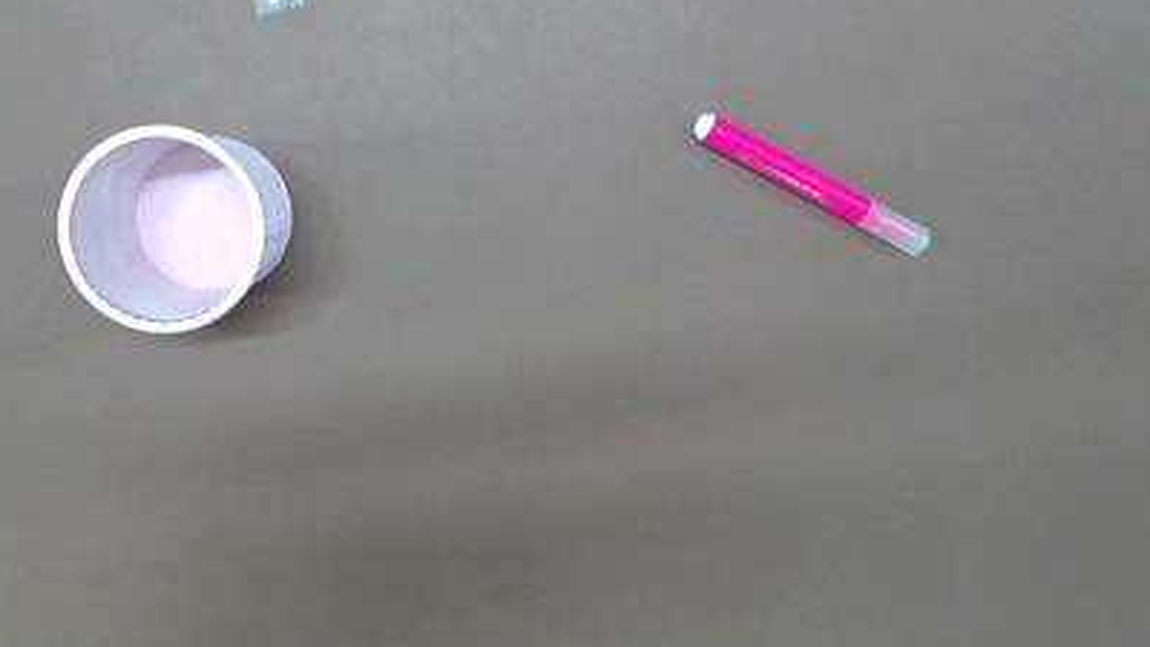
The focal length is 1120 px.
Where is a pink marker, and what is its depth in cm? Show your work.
Location: (723, 133)
Endpoints: (698, 123), (926, 244)
Size in the image = sqrt((926 - 698)^2 + (244 - 123)^2) = 258 px
Actual size ≈ 13.3 cm
Depth = focal length * actual size / size in the image = 1120 * 13.3 / 258 = 57.7 cm
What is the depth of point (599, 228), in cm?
57.4
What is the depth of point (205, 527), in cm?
59.8
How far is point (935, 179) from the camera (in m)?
0.567
